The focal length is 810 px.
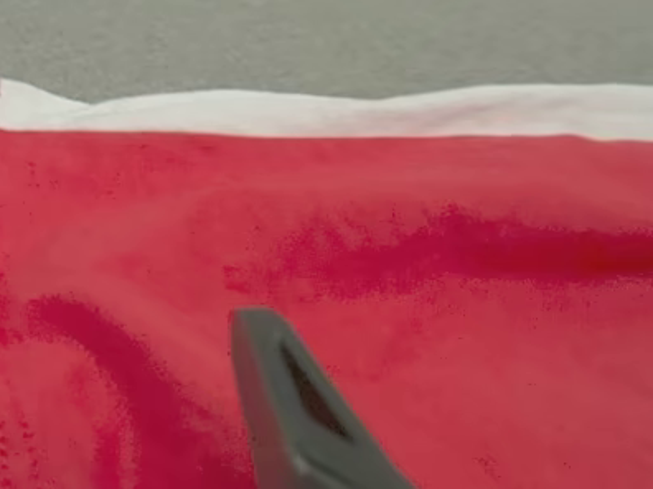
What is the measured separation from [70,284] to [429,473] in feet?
0.238

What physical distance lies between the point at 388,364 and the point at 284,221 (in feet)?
0.119

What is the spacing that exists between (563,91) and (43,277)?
150 millimetres

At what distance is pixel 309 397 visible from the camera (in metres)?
0.092

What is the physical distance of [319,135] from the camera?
211 millimetres

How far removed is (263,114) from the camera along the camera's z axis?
219 millimetres

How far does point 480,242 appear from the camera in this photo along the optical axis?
0.627ft

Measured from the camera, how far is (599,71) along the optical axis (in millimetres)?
321

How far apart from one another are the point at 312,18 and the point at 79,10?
0.084 meters

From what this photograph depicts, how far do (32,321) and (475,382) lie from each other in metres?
0.087

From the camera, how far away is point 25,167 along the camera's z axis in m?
0.184

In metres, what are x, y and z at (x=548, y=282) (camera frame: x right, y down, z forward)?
(0.047, 0.009, 0.199)

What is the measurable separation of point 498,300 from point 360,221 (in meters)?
0.035

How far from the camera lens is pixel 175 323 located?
0.144m

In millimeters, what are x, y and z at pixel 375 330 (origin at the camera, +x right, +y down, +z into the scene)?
(9, 18, 176)

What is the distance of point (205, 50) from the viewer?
268 mm

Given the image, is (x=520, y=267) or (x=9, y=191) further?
(x=520, y=267)

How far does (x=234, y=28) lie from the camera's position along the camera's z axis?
0.937ft

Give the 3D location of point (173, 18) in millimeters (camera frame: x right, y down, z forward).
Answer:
(-53, -80, 284)
